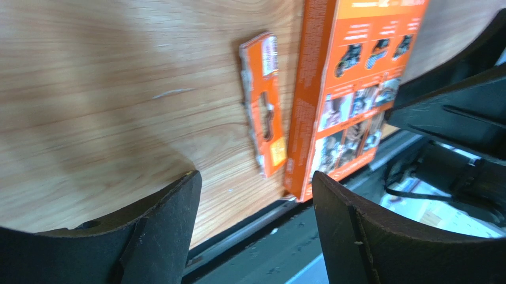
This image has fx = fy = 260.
Input: If a tool must reach the thin orange strip seen at column 264, row 107 from the side not facing the card seen at column 350, row 88, is that right or left, from the camera's view?
Output: left
Input: A vertical partition drawn in the image halfway between the thin orange strip seen at column 264, row 107 and the card seen at column 350, row 88 splits the picture in two. Which part holds the thin orange strip seen at column 264, row 107: left or right?
Output: left
